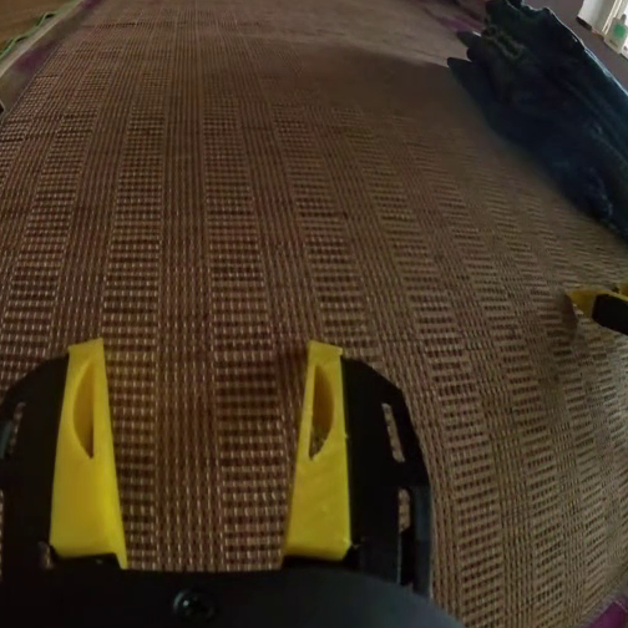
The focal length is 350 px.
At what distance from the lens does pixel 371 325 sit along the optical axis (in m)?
0.144

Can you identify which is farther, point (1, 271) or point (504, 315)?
point (504, 315)

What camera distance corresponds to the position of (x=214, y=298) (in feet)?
0.422

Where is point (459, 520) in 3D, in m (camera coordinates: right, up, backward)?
(0.059, -0.074, -0.116)

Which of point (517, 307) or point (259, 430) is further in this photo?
point (517, 307)

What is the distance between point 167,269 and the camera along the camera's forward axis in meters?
0.129

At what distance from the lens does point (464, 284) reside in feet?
0.574

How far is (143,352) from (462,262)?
16.2 centimetres

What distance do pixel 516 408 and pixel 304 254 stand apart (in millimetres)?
119

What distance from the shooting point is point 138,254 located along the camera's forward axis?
0.425 ft

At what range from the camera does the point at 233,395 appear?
0.369 feet

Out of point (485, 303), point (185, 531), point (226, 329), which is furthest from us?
point (485, 303)

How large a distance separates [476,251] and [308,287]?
0.110 metres

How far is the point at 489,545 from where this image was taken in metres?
0.114

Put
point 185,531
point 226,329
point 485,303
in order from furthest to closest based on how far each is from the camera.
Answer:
point 485,303 → point 226,329 → point 185,531

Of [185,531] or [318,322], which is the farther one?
[318,322]

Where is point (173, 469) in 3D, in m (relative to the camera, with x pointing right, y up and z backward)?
(-0.041, -0.048, -0.095)

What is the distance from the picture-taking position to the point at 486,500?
12.3cm

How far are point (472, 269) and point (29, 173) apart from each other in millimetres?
242

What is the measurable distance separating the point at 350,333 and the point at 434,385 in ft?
0.134

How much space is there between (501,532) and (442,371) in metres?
0.071

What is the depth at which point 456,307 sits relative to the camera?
0.542ft

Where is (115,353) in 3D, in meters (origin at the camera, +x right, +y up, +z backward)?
(-0.068, -0.013, -0.106)
